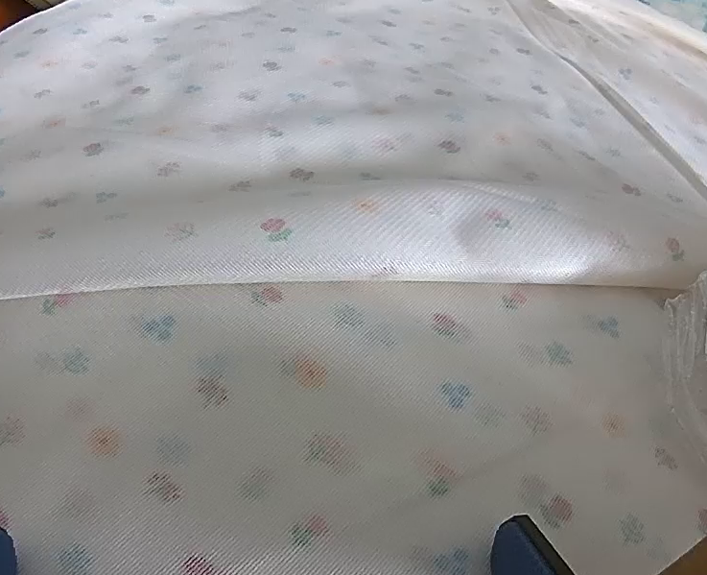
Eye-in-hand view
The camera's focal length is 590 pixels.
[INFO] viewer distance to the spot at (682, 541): 120mm
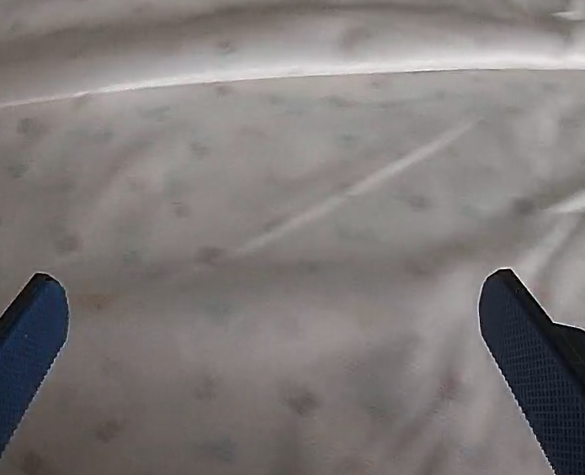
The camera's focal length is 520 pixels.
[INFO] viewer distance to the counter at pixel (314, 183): 188mm
